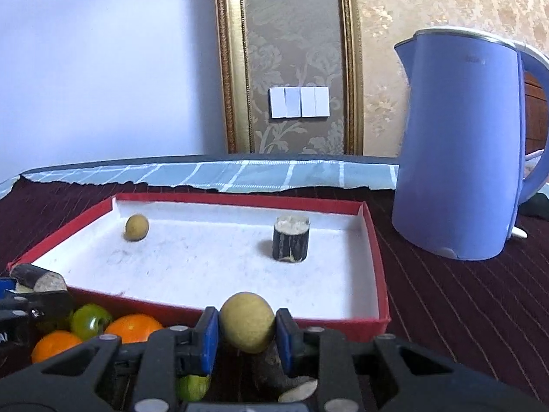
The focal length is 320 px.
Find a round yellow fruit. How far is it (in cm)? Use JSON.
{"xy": [246, 317], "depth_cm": 13.4}
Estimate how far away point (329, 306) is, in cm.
24.1
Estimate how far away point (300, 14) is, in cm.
75.6
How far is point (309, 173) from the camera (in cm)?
53.7
